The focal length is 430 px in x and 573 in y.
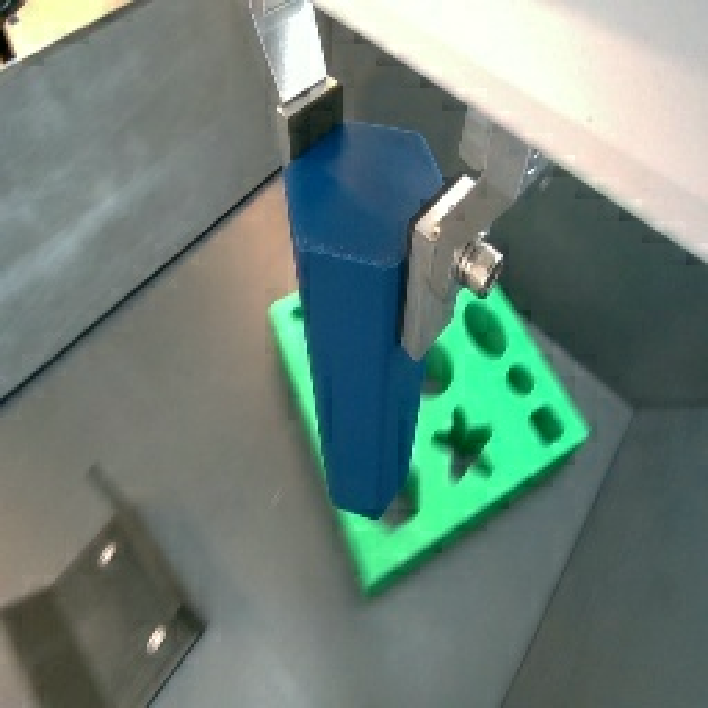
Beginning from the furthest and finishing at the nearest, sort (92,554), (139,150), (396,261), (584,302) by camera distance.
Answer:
1. (139,150)
2. (584,302)
3. (92,554)
4. (396,261)

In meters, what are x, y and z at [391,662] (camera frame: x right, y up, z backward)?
(0.038, -0.194, -0.358)

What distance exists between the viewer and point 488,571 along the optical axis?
15.34 inches

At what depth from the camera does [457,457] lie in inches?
16.98

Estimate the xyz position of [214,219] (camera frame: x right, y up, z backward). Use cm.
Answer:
(-17.2, 13.1, -56.2)

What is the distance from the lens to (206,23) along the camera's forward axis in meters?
0.552

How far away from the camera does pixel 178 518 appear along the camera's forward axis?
1.331ft

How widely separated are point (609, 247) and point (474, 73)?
1.335ft

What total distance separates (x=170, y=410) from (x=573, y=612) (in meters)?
0.406

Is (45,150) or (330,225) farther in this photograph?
(45,150)

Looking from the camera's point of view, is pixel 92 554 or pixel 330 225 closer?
pixel 330 225

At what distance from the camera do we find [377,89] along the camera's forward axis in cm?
52.4

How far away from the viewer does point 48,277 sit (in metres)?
0.469

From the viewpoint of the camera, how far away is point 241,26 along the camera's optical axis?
22.72 inches

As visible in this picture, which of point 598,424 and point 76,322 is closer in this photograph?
point 598,424

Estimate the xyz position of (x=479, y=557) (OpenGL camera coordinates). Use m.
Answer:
(0.123, -0.140, -0.395)

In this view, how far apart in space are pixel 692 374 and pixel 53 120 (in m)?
0.687

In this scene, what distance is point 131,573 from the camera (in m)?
0.378

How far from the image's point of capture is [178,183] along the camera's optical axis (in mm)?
538

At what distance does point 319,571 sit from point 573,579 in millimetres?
225

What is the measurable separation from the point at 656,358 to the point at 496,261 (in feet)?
1.357

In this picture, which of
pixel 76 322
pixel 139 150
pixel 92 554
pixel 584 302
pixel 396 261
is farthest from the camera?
pixel 139 150

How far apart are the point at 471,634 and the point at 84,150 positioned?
1.802 ft
